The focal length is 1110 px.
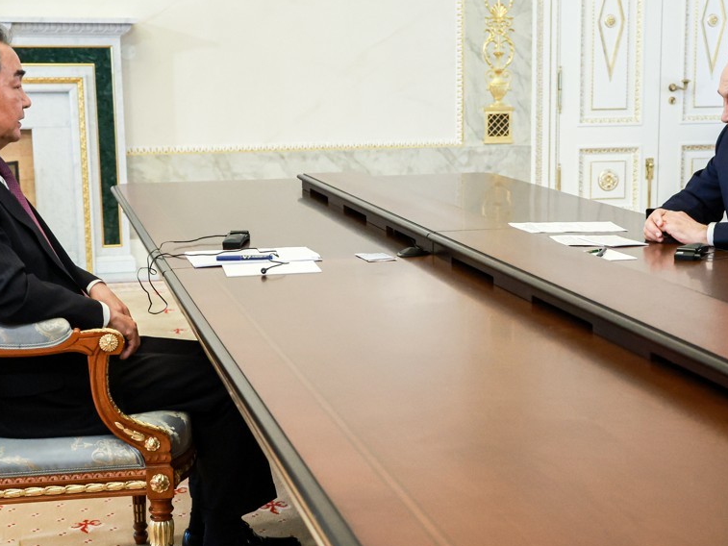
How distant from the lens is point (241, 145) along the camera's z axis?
667 cm

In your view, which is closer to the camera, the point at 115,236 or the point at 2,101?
the point at 2,101

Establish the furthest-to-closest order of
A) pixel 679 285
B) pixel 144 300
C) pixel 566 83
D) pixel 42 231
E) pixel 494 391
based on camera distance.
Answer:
pixel 566 83, pixel 144 300, pixel 42 231, pixel 679 285, pixel 494 391

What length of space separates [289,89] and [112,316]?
434 centimetres

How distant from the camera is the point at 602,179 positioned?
7213mm

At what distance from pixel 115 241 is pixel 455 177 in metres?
2.54

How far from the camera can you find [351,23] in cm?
674

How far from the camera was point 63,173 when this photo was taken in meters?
6.34

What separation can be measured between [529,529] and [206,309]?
4.14ft

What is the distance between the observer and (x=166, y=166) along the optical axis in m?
6.58

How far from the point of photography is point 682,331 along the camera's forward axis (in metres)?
1.84

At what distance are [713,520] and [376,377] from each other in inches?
27.5

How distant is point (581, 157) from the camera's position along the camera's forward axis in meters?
7.17

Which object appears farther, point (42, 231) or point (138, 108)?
point (138, 108)

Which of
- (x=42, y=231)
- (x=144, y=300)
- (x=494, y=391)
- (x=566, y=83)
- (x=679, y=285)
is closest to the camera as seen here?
(x=494, y=391)

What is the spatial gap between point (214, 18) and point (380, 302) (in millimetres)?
4554

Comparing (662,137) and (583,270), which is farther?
(662,137)

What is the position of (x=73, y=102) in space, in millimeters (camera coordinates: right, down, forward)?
(-1609, -947, 6281)

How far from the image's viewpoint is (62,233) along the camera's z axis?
21.0 feet

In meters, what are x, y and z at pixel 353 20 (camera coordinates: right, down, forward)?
(-0.06, -1.53, 6.74)

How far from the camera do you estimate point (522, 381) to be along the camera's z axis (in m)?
1.73

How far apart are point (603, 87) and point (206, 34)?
252 cm

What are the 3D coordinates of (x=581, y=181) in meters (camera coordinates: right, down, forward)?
(1.42, -0.60, 7.19)
